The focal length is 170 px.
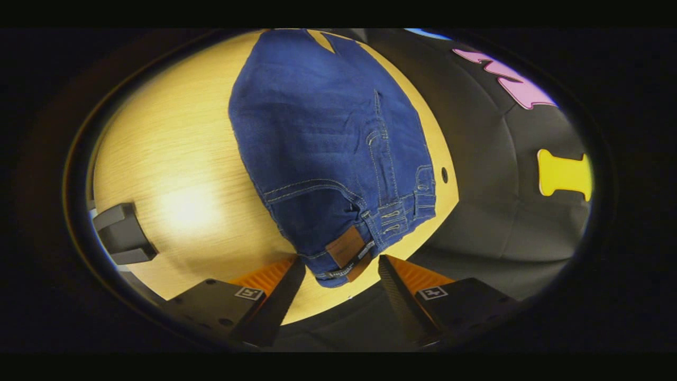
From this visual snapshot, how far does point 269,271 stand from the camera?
0.356ft

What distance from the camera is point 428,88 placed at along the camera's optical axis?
372 mm

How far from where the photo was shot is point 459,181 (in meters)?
0.425

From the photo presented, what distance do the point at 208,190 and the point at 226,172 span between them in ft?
0.079

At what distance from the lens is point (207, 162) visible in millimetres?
111

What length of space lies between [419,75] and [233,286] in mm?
653

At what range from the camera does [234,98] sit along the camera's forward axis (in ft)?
0.367

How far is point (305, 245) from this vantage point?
0.474ft

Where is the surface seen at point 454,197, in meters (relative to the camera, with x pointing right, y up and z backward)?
(0.353, -0.009, -0.438)

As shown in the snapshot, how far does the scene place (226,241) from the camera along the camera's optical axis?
4.62 inches

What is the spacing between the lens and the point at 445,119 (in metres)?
0.386

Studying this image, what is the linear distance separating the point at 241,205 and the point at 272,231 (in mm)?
39

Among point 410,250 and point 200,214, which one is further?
point 410,250

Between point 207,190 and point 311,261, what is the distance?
117 millimetres

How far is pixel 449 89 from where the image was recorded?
0.318m

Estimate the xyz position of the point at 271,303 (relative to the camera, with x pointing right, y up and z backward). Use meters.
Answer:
(-0.038, -0.068, -0.070)

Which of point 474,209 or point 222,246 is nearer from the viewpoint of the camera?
point 222,246

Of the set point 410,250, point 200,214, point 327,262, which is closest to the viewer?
point 200,214

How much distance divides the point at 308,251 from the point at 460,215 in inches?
20.55

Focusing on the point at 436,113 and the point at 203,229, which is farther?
the point at 436,113

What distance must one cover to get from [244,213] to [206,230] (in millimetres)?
41

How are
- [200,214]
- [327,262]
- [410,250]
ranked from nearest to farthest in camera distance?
1. [200,214]
2. [327,262]
3. [410,250]

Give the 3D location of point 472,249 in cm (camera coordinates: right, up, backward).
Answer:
(44.9, -21.1, -41.7)
